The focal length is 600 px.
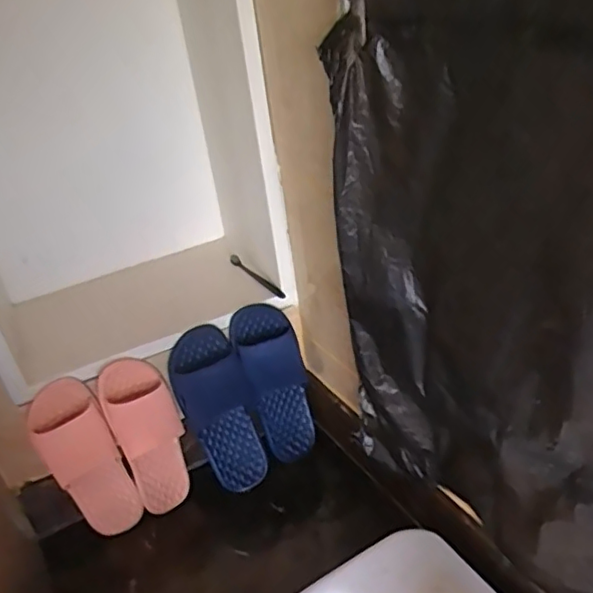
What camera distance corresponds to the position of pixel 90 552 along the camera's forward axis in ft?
3.047

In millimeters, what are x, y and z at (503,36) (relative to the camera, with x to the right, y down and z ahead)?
(146, -183, 424)

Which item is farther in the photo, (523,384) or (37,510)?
(37,510)

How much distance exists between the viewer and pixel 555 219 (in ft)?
1.400

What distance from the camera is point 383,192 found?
0.605 metres

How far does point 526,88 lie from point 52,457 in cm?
78.8

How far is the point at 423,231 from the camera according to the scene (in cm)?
58.4

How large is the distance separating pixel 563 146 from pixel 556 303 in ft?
0.380

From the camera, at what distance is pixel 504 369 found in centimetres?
51.9

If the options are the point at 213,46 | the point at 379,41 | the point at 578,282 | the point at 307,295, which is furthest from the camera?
the point at 307,295

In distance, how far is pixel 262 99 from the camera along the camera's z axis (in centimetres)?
81.8

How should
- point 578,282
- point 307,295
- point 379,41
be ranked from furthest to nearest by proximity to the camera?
point 307,295 → point 379,41 → point 578,282

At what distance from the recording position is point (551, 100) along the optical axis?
0.408 metres

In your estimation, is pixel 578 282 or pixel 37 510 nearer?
pixel 578 282

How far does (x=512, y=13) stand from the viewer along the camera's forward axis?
16.16 inches

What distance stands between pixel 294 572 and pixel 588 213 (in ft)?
2.138

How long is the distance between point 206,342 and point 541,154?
0.635m

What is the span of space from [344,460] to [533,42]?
2.466 feet

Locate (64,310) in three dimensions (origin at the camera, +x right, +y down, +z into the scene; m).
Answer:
(-0.416, 0.025, 1.095)

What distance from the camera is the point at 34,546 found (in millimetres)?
945

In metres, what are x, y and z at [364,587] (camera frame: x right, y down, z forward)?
(0.082, 0.350, 0.717)

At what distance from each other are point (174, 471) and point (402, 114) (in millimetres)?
677

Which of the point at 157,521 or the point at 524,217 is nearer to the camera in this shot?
the point at 524,217
